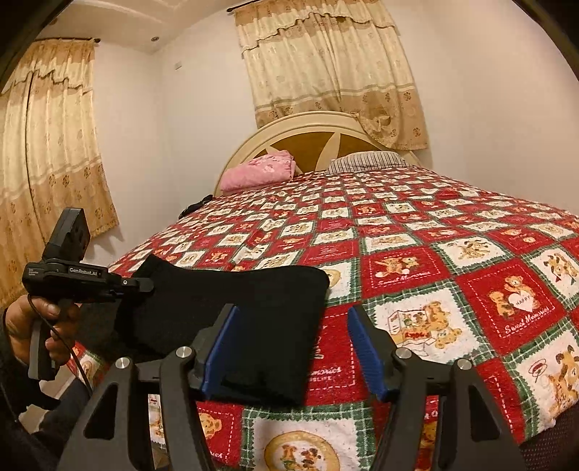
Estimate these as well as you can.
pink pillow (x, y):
(x=258, y=173)
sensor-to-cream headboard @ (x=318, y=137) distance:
172 cm.
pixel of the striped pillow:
(x=364, y=162)
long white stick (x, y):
Long white stick not found.
